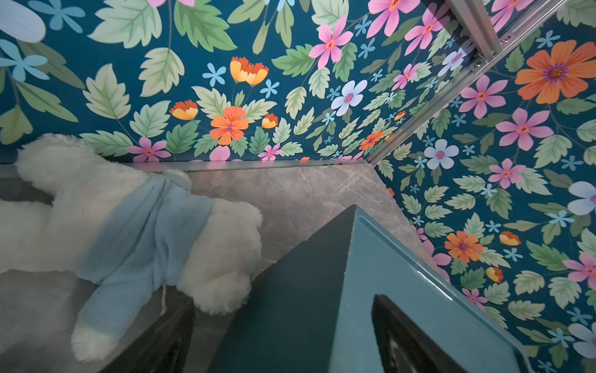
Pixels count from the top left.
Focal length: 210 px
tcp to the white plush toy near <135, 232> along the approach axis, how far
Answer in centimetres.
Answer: Approx. 10.3 cm.
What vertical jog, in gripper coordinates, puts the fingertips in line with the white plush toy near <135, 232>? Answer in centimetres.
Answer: The gripper should go 4.1 cm down.
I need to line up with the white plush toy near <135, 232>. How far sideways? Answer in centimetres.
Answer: Probably 15.1 cm left.
